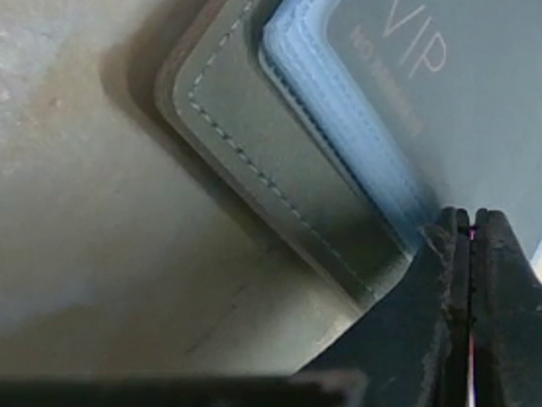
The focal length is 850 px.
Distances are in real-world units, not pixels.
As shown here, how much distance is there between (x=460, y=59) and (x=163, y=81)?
5.2cm

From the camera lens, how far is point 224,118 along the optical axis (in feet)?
0.369

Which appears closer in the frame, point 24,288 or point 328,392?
point 328,392

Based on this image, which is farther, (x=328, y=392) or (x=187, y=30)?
(x=187, y=30)

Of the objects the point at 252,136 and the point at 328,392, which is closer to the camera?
the point at 328,392

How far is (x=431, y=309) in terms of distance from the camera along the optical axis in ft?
0.328

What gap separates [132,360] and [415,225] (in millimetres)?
48

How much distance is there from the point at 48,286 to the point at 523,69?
8.9 cm

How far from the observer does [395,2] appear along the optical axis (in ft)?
0.402

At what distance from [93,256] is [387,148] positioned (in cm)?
4.4

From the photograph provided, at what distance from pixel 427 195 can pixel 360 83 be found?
0.090ft

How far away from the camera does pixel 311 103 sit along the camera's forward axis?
0.117 m

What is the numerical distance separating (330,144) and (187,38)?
0.084 feet

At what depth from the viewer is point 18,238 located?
0.106 m

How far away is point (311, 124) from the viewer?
4.72 inches

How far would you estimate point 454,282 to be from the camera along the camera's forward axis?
11.0 centimetres

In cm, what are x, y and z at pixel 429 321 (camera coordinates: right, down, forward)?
(1.8, 1.3, 9.6)

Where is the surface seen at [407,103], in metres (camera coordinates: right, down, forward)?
(0.021, -0.015, 0.130)

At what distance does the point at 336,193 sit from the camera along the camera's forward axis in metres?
0.127

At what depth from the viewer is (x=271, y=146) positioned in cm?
11.7

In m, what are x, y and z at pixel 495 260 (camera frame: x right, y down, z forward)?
(0.031, 0.008, 0.116)
